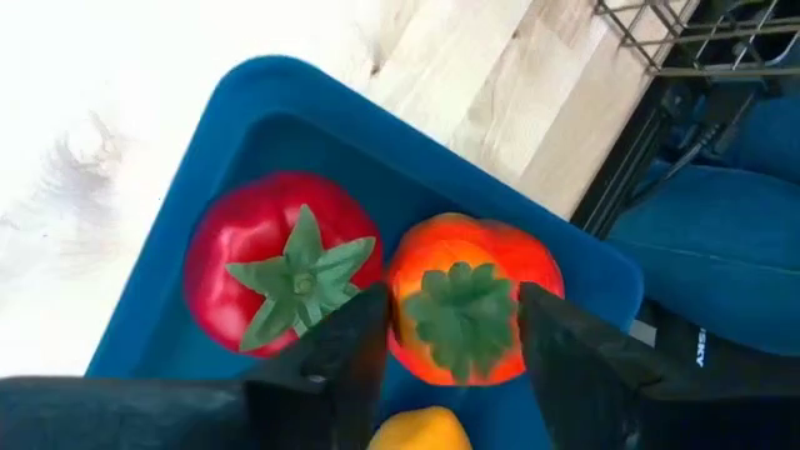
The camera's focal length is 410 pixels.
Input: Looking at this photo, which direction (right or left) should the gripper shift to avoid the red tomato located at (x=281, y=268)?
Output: Right.
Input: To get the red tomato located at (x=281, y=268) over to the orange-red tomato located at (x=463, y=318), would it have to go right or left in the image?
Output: Right.
